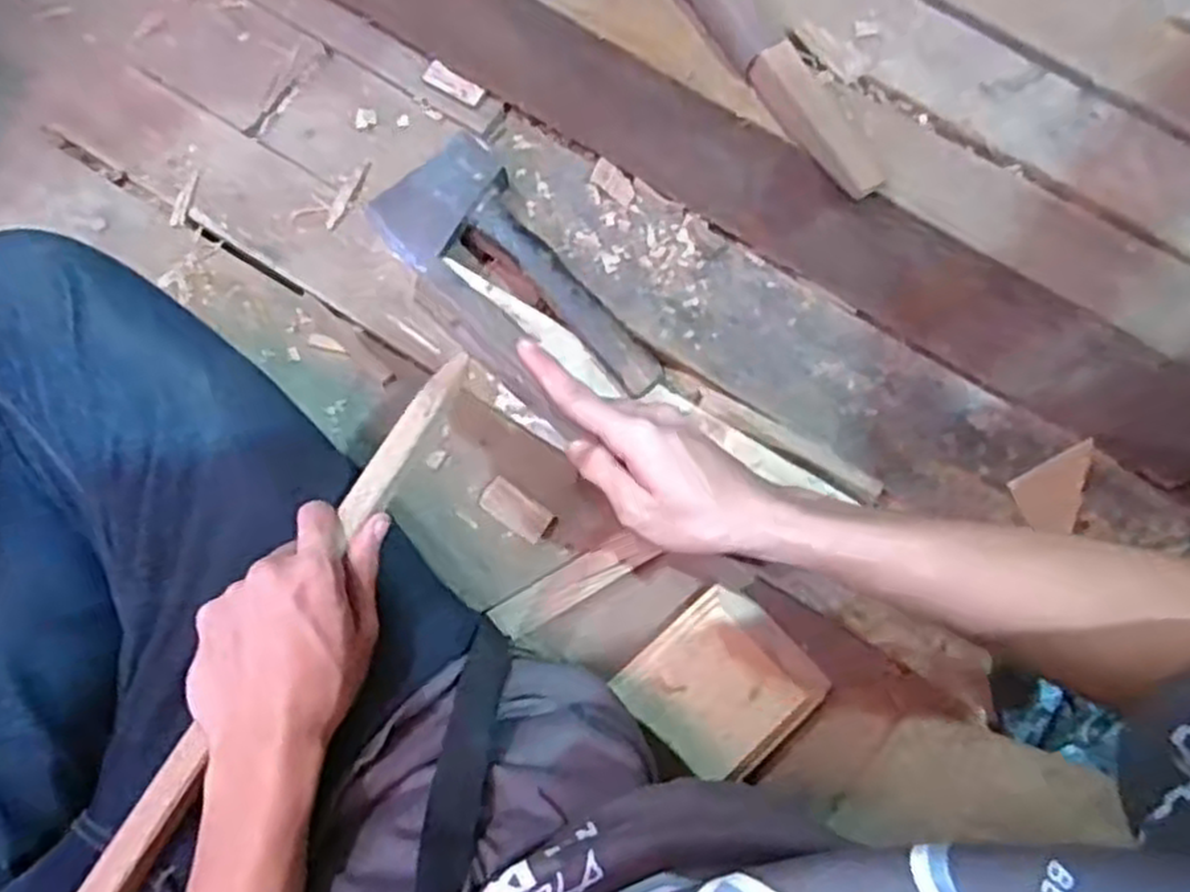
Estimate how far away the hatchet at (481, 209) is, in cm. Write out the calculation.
Opposite edges: (441, 148), (641, 397)
Physical size ≈ 25.1 cm
Apparent size = √((641 − 441)² + (397 − 148)²) = 319 px
Focal length ≈ 850 px
Depth = focal length × physical size / apparent size = 850 × 25.1 / 319 = 66.9 cm
